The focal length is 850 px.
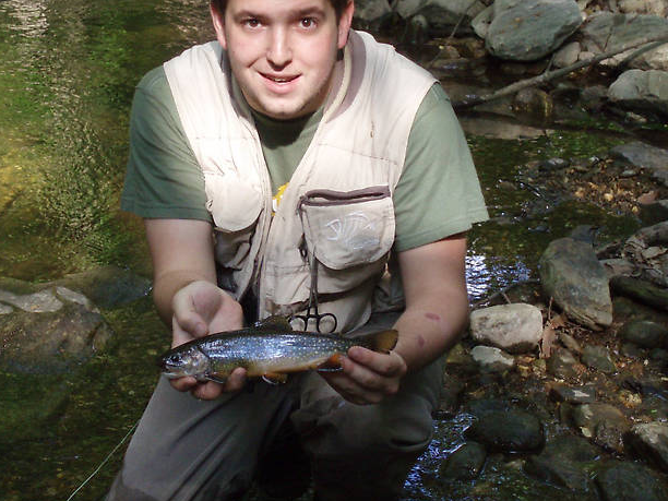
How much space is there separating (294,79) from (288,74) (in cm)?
2

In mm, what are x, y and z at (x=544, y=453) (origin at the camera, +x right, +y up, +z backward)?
(854, -827, -3530)

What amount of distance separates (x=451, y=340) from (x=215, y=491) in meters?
0.94

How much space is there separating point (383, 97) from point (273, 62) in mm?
417

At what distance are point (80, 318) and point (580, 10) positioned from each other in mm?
6828

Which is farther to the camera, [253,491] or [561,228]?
[561,228]

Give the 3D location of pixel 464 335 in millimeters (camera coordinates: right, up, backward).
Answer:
(644, -421, -4263)

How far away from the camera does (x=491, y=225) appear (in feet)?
18.1

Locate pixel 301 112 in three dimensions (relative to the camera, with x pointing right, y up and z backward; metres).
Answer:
(-0.11, 0.48, -2.94)

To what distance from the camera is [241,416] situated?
9.63ft

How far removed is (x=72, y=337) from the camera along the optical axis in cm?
396

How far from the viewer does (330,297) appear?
3067 mm

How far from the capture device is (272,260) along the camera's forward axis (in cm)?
305

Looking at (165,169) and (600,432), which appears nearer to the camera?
(165,169)

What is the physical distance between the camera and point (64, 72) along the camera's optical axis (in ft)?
25.7

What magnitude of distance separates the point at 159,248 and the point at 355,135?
79cm

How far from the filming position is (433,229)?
2876 mm

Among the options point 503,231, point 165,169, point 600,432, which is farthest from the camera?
point 503,231

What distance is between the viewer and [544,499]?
10.9ft

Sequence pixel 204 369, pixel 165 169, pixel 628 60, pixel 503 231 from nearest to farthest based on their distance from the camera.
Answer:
pixel 204 369 < pixel 165 169 < pixel 503 231 < pixel 628 60

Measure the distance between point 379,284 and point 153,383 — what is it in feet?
4.12

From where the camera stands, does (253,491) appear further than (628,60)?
No

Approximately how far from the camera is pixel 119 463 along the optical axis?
3.34m
